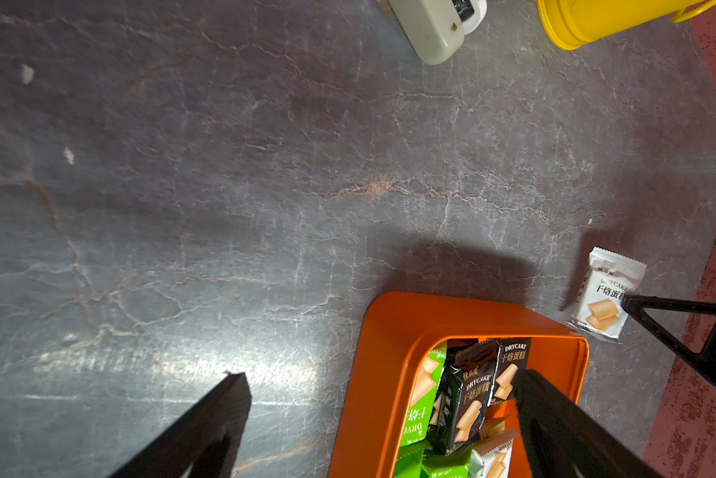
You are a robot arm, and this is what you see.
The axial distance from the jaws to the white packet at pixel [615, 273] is 0.184 m.
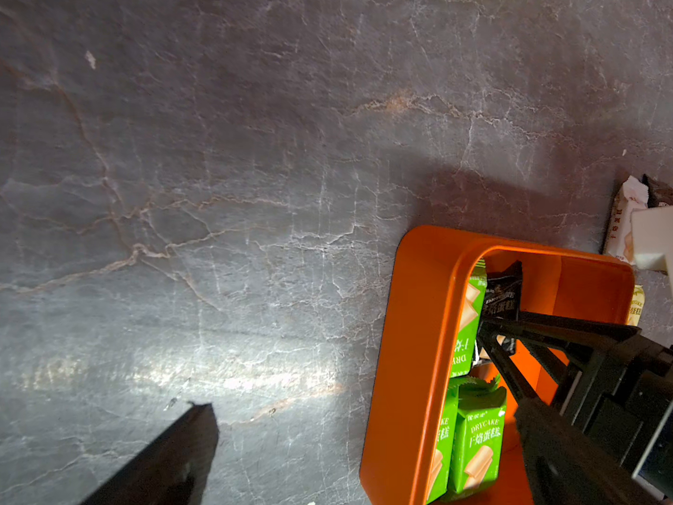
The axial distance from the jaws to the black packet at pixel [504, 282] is 0.124 m.
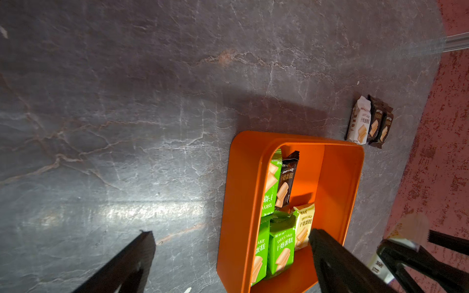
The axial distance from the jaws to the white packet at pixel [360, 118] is 0.228 m.
